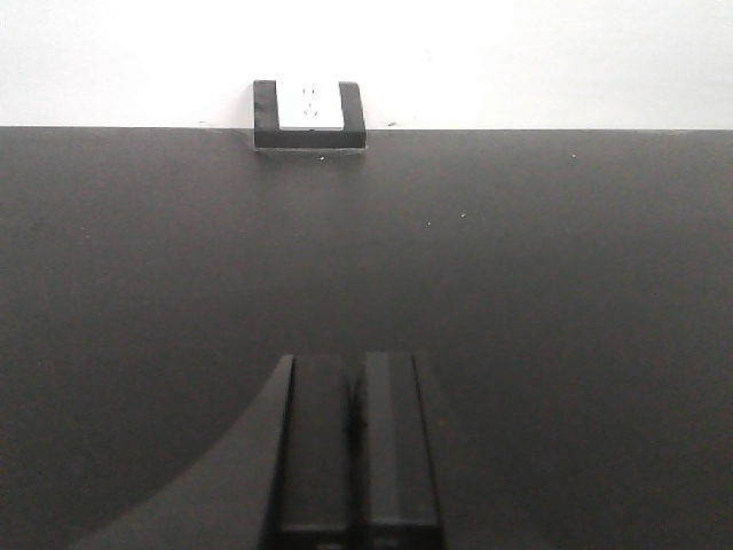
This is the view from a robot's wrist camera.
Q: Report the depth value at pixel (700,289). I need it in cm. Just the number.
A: 47.9
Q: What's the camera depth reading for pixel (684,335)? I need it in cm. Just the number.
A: 41.8
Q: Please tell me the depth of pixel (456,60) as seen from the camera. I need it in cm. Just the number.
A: 80.7
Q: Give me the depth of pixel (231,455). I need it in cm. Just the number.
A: 8.5
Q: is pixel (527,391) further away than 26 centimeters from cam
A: yes
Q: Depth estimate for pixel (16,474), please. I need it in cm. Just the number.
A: 28.1
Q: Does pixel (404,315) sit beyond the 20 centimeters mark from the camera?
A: yes
